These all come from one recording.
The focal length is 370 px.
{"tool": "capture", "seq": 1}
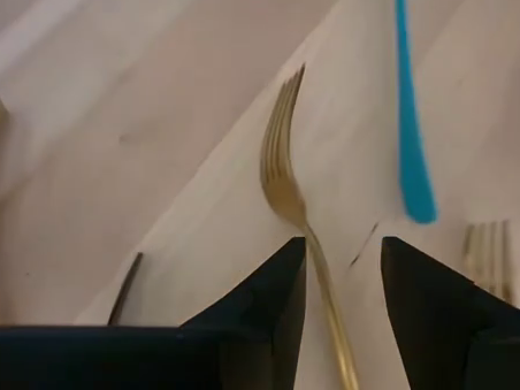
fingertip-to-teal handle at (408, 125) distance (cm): 8.3
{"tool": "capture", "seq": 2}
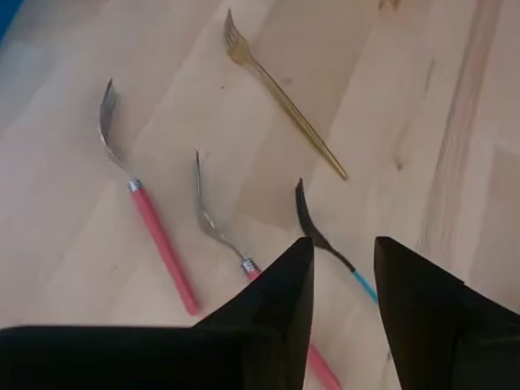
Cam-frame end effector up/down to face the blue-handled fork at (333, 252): down
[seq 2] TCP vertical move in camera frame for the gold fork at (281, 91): up
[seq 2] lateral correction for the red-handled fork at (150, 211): left
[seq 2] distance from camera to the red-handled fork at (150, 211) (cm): 26.1
